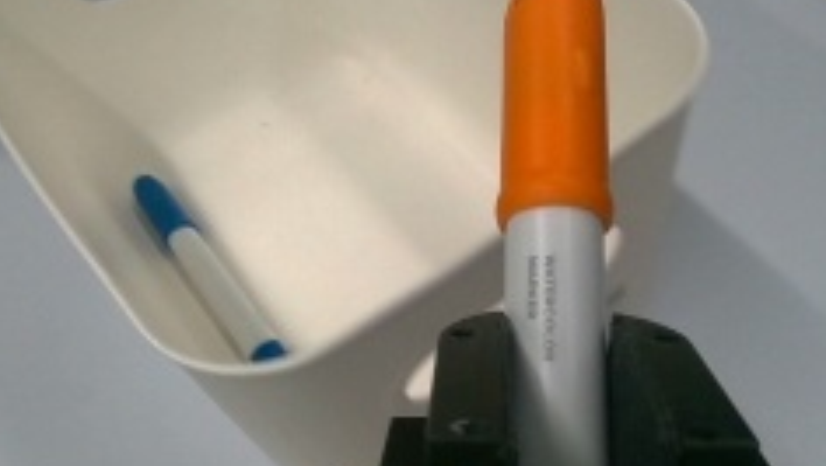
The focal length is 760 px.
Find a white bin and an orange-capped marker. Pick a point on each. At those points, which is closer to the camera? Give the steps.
White bin: pixel (278, 78), depth ~ 40.9 cm
Orange-capped marker: pixel (551, 22), depth ~ 12.4 cm
Comparison: 12.4 < 40.9
Closer: orange-capped marker
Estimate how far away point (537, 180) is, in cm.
11.0
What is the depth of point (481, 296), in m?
0.20
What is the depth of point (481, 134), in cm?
38.3
